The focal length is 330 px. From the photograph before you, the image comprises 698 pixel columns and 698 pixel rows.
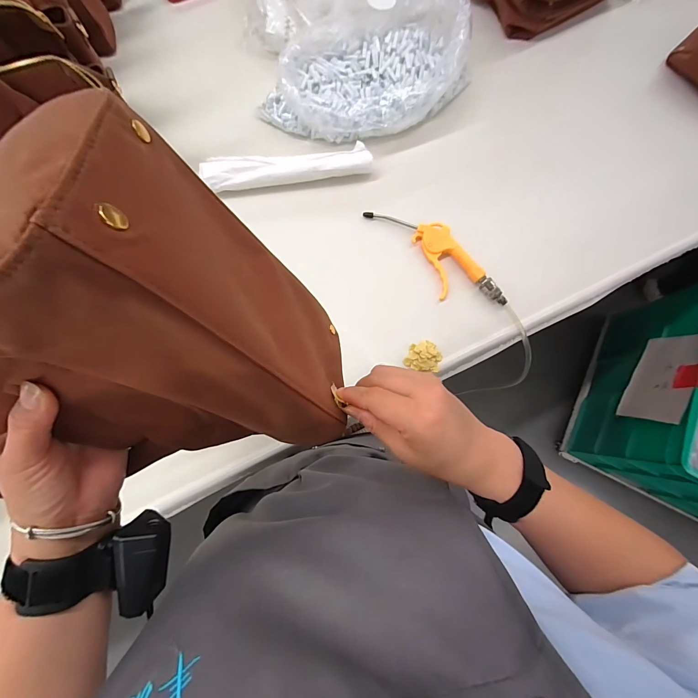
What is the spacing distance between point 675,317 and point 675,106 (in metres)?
0.670

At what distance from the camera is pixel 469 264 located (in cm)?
55.5

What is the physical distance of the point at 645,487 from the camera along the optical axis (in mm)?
1239

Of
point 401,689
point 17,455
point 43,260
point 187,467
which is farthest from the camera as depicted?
point 187,467

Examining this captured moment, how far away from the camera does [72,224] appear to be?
10.9 cm

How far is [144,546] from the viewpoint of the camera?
9.54 inches

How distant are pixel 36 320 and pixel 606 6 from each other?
3.818 ft

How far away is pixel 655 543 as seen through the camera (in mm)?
264

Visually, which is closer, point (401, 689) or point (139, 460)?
point (401, 689)

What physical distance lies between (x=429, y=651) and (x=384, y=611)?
1.01 inches

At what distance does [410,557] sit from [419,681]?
0.053 m

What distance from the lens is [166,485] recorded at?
0.511 metres

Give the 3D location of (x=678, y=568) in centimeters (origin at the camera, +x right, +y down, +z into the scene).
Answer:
(25.7, 17.1, 25.7)

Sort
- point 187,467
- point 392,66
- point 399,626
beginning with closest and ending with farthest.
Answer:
point 399,626
point 187,467
point 392,66

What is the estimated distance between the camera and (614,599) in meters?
0.255

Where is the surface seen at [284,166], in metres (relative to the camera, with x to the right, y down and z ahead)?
(-0.112, -0.315, 0.570)

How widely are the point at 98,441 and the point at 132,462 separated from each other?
4.1cm

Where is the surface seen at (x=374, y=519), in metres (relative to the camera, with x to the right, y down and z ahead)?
(0.017, 0.113, 0.219)

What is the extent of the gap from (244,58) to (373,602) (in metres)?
0.874

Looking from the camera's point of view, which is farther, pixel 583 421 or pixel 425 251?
pixel 583 421

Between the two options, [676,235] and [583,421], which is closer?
[676,235]

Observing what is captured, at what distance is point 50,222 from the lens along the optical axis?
105 mm

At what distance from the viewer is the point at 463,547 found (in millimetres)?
200
